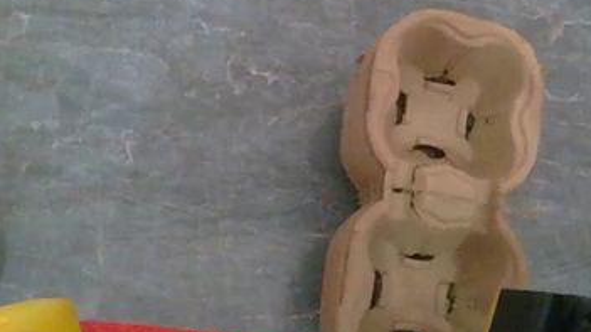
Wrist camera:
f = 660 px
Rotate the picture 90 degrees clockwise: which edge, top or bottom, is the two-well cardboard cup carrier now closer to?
bottom
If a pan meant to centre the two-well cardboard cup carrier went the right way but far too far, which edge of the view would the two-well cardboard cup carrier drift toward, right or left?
left
